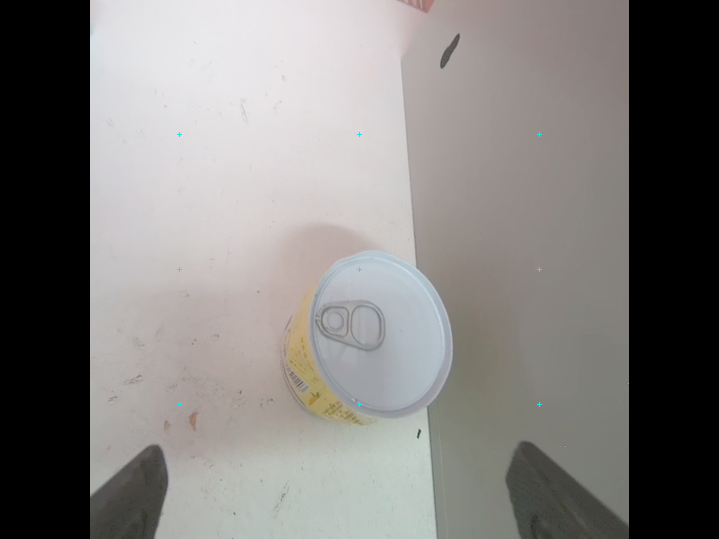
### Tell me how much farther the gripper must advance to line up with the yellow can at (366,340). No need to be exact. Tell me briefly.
7 cm along the approach axis.

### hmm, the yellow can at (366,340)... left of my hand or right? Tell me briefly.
Right, no doubt.

